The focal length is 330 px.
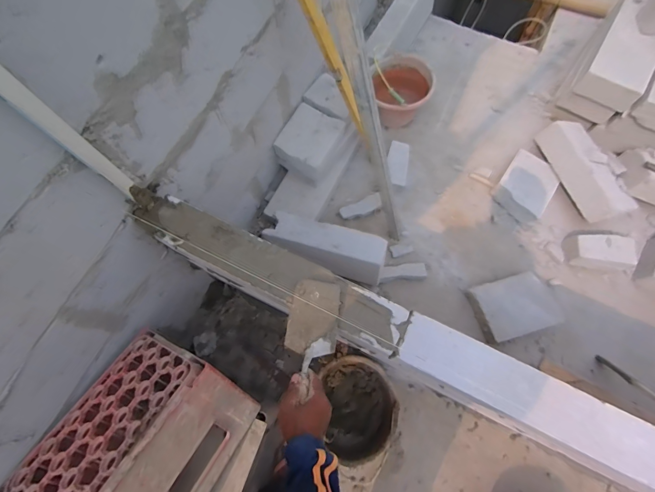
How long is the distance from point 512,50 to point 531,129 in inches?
19.66

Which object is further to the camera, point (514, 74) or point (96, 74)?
point (514, 74)

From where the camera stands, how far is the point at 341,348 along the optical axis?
1254 millimetres

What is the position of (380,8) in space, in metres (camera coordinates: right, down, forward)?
(0.295, -1.324, 1.868)

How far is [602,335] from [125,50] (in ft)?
5.46

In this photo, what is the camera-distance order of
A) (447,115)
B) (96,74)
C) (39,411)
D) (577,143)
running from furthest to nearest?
(447,115) > (577,143) > (39,411) > (96,74)

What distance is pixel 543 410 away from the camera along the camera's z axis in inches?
24.44

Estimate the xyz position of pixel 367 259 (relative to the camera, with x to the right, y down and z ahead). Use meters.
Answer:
(0.137, 0.045, 1.148)

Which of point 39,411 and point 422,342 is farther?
point 39,411

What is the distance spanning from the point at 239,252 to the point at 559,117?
1.65 meters

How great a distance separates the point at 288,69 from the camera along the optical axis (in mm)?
1167

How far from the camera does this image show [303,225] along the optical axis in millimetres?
1170

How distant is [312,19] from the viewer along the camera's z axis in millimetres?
911

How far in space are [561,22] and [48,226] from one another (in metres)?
2.49

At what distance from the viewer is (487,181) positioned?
1.47m

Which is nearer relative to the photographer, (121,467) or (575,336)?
(121,467)

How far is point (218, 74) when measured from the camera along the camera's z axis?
833 millimetres

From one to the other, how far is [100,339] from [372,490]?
96.3cm

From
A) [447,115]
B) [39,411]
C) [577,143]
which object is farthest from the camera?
[447,115]

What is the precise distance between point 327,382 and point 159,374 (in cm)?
50.9

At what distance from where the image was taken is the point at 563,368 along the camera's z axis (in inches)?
48.96

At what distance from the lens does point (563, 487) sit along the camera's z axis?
1138 millimetres

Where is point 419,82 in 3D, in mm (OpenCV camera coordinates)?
(404, -719, 1478)
